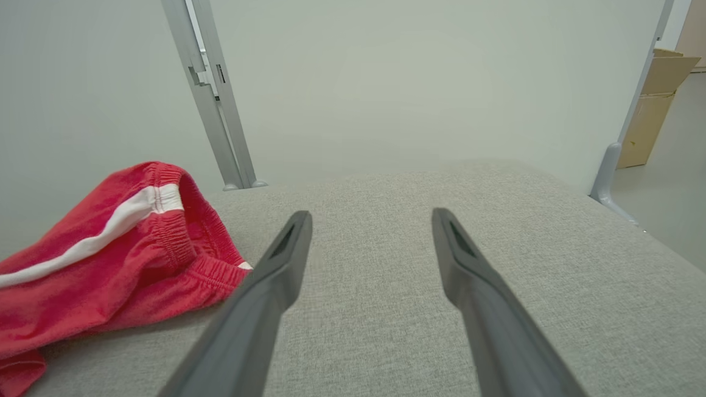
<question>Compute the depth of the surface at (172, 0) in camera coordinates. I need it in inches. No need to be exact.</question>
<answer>The depth is 21 inches.</answer>
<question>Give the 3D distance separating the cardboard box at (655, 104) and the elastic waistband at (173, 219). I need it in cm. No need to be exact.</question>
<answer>Approximately 160 centimeters.</answer>
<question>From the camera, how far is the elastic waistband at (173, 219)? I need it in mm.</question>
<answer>The camera is 209 millimeters from the elastic waistband at (173, 219).</answer>
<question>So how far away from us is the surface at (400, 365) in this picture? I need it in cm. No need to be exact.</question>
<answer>I'd estimate 19 centimeters.</answer>
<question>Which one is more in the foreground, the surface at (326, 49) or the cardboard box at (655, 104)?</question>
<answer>The surface at (326, 49) is in front.</answer>
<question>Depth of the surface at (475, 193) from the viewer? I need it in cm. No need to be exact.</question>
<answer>The depth is 36 centimeters.</answer>
